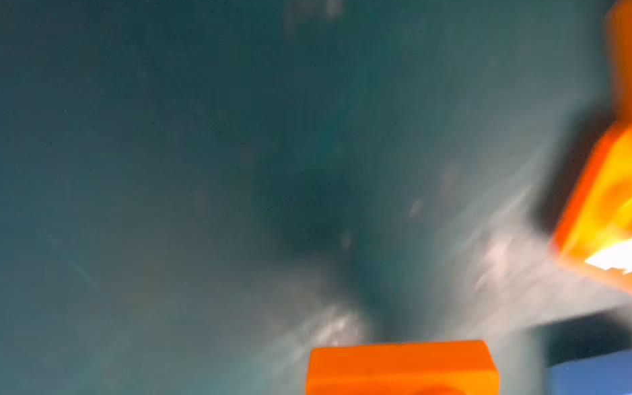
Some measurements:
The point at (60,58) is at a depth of thirteen centimetres.
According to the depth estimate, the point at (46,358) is fifteen centimetres from the camera.
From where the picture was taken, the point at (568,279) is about twelve centimetres away.
